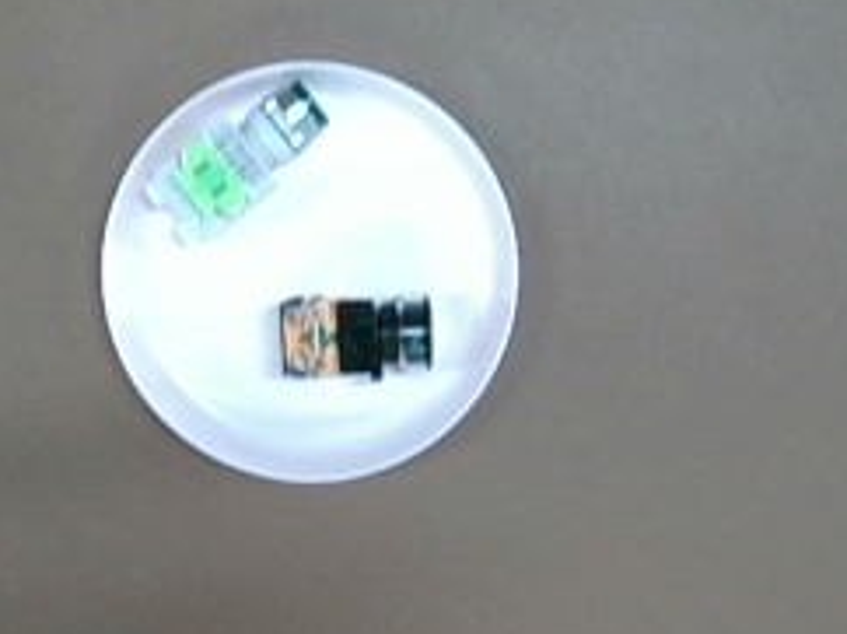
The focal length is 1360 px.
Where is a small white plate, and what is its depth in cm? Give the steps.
Position in the image: (390, 208)
Endpoints: (309, 64), (309, 481)
Size in the image = 481 - 64 = 417 px
Real size ≈ 18.5 cm
Distance = focal length × real size / size in the image = 1360 × 18.5 / 417 = 60.3 cm
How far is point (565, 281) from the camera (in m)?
0.620
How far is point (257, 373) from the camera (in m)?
0.622
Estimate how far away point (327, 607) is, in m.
0.641
